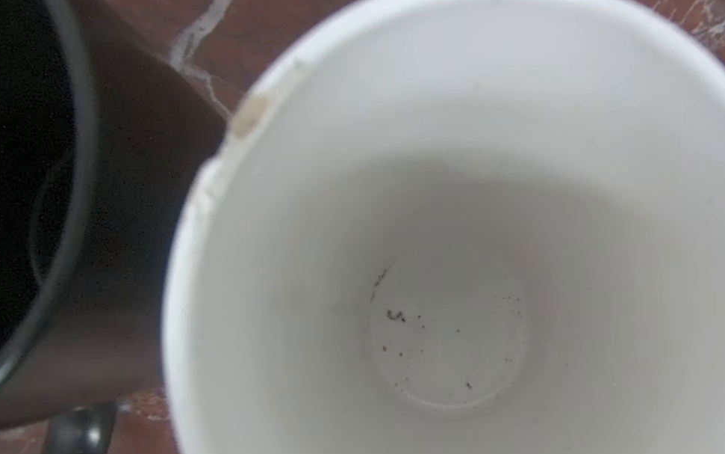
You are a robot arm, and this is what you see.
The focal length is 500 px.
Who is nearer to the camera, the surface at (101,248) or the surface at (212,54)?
The surface at (101,248)

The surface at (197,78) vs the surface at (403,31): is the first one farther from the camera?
Yes

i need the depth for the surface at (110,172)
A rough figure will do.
8 cm

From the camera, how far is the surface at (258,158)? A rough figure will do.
7 cm

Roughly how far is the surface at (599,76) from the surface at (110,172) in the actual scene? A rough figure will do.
7 cm

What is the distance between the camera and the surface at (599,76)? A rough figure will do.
7 cm

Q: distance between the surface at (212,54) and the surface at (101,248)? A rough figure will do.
12 cm

